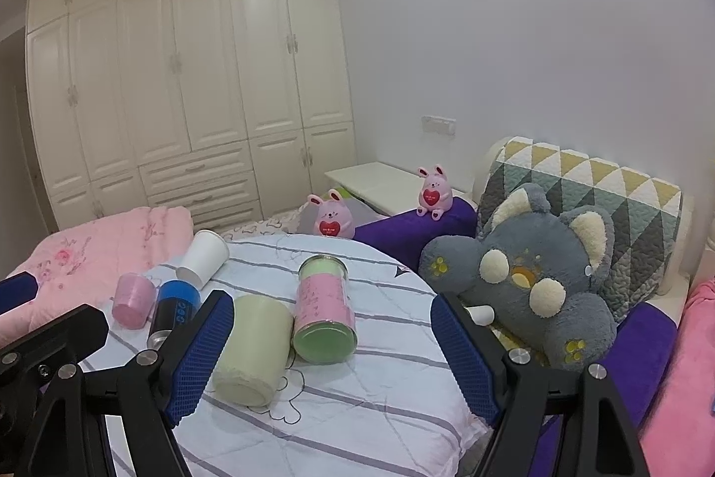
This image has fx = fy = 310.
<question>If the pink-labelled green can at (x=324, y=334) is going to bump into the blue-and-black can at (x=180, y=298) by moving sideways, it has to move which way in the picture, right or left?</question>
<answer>left</answer>
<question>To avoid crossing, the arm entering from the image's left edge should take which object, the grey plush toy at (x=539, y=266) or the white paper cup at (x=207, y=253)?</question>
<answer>the white paper cup</answer>
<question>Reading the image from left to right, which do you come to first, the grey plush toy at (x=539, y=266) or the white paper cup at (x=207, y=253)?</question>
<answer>the white paper cup</answer>
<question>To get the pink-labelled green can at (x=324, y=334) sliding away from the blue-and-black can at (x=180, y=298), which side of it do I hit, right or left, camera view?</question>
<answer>left</answer>
